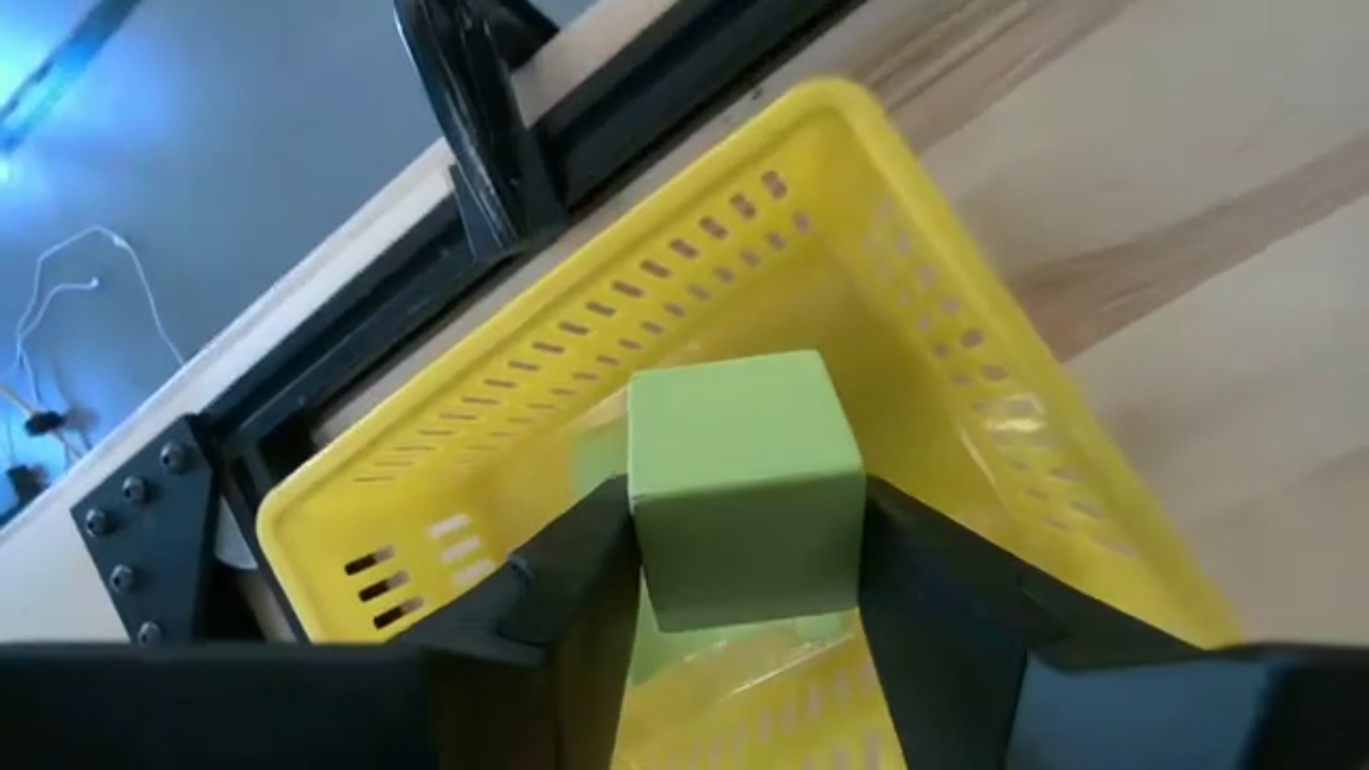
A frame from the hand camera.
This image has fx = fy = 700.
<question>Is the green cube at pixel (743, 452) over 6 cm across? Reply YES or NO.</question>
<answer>NO.</answer>
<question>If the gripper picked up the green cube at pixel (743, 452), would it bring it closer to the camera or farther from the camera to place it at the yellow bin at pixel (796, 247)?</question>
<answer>Farther.</answer>
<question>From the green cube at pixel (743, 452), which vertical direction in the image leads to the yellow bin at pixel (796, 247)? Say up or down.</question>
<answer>Up.</answer>
